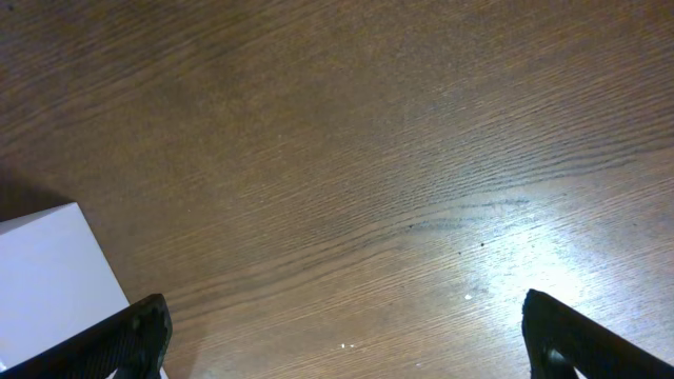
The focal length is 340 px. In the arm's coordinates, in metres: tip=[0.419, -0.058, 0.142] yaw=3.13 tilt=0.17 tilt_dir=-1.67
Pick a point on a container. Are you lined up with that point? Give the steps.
Container: at (42, 284)
Where the gripper would land: (331, 183)
Offset right in the picture ≈ -0.172 m
Offset up in the picture ≈ -0.049 m
Picture right, in the arm's axes = (cos(yaw), sin(yaw)) = (cos(3.13), sin(3.13)) = (-1.000, 0.012)
Picture up, in the arm's axes = (-sin(yaw), cos(yaw)) = (-0.012, -1.000)
Move = offset right × picture right + offset up × picture up = -0.172 × (-1.000, 0.012) + (-0.049) × (-0.012, -1.000) = (0.173, 0.047) m
Target = tip + move = (0.419, -0.058) + (0.173, 0.047) = (0.592, -0.011) m
Length of the move = √(0.173² + 0.047²) = 0.179 m
Lined up (within 0.02 m)? 0.179 ≥ 0.02, so no
